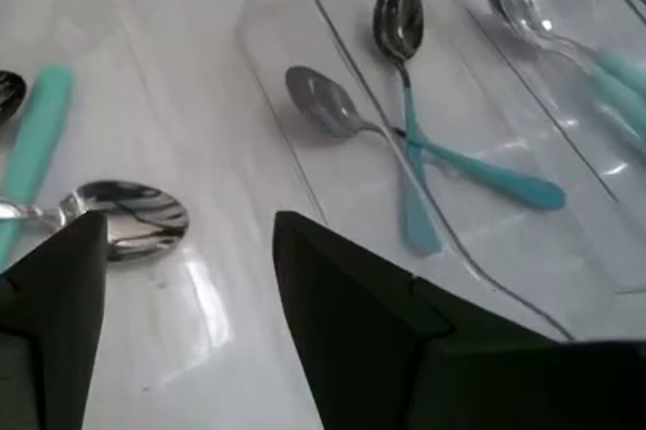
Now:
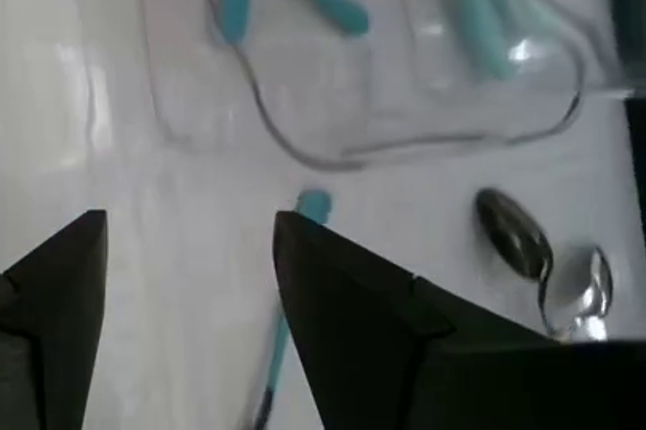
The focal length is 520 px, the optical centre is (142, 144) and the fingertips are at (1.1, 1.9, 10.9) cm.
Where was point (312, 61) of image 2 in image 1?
[521, 249]
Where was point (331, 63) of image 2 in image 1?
[541, 245]
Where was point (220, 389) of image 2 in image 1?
out of view
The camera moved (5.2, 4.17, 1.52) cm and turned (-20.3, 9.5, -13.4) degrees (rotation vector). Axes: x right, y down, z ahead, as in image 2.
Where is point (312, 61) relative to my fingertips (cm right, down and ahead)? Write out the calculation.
Match in image 1: (521, 249)
Lens distortion: small
Without the rotation = (521, 249) rotated by (20.3, -9.5, 13.4) degrees = (384, 129)
Disparity in x = 384 − 312 = 72 px
Pixels from centre = 384 − 142 = 242 px
Depth = (focal length × move right − pixels from centre × move ahead) ÷ disparity = (520 × 5.2 − 242 × 1.52) ÷ 72 = (2704 − 367.84) ÷ 72 = 2336.16 ÷ 72 = 32.4 cm
Right of the camera = (x − centre x) × depth ÷ focal length = (312 − 142) × 32.4 ÷ 520 = 10.6 cm
Down from the camera = (y − centre y) × depth ÷ focal length = (61 − 144) × 32.4 ÷ 520 = -5.2 cm
Offset = (right, down, depth) − fingertips = (10.6, -5.2, 32.4) − (1.1, 1.9, 10.9) = (9.5, -7.1, 21.5) cm
Between the fingers? no
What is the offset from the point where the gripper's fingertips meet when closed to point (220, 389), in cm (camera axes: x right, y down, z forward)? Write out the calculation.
Match in image 1: out of view, so can't triangulate
Estimated depth ≈ 27.6 cm
Right of the camera = (x − centre x) × depth ÷ focal length = (220 − 142) × 27.6 ÷ 520 = 4.1 cm
Down from the camera = (y − centre y) × depth ÷ focal length = (389 − 144) × 27.6 ÷ 520 = 13.0 cm
Offset = (right, down, depth) − fingertips = (4.1, 13.0, 27.6) − (1.1, 1.9, 10.9) = (3.0, 11.1, 16.7) cm
Between the fingers? no
